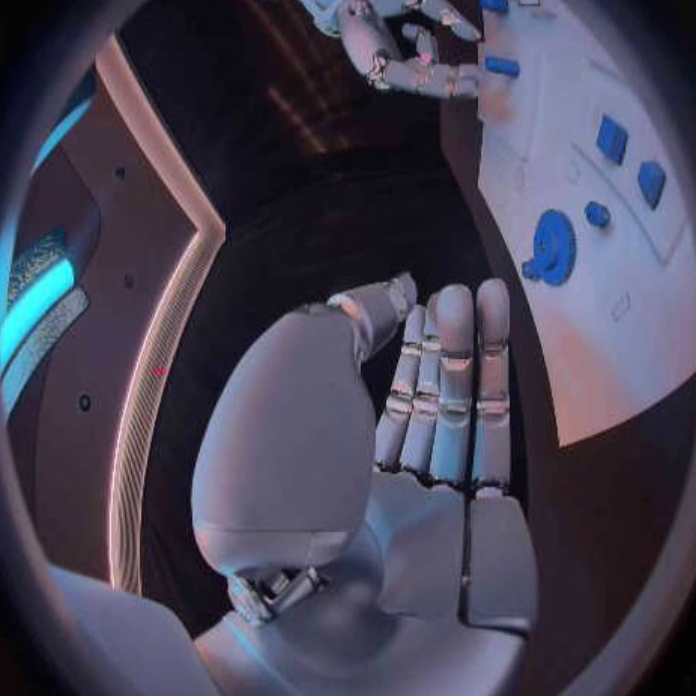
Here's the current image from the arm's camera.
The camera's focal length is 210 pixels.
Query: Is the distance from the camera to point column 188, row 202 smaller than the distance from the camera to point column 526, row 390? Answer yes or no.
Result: no
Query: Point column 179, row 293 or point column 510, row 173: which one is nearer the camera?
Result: point column 510, row 173
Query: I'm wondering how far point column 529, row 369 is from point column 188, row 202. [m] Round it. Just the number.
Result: 2.26
